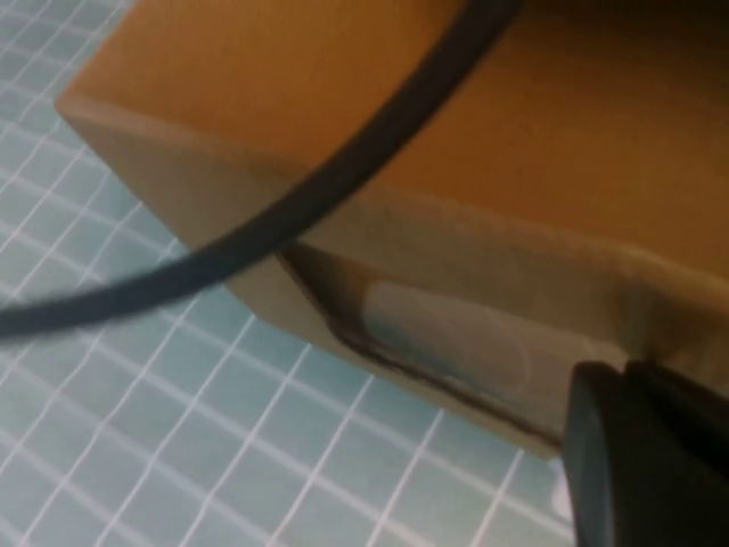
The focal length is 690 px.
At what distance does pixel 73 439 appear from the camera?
41.6 cm

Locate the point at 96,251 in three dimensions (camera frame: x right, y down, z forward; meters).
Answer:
(-0.184, -0.021, 0.492)

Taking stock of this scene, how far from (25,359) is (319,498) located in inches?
9.02

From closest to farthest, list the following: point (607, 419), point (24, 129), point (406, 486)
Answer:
point (607, 419) < point (406, 486) < point (24, 129)

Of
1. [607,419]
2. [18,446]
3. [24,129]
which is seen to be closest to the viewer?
[607,419]

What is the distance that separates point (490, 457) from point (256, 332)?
0.158 m

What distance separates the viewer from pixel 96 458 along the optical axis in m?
0.406

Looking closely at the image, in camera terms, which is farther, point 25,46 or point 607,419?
point 25,46

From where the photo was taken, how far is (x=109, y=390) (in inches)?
16.81

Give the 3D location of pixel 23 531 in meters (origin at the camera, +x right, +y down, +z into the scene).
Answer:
(-0.188, 0.142, 0.394)

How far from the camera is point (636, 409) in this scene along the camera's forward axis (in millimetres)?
86

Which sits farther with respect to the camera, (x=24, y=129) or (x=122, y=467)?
(x=24, y=129)

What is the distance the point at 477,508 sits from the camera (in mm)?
338

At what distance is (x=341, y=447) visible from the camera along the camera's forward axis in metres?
0.370

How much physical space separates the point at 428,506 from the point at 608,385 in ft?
0.872

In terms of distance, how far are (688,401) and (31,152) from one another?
582 mm

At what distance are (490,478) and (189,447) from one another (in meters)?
0.169

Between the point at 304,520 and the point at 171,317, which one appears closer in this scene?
the point at 304,520

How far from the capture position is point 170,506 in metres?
0.379

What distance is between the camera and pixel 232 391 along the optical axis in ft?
1.325

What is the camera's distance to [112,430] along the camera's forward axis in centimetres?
41.2

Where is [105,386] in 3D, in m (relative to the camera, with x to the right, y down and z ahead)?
(-0.155, 0.066, 0.429)
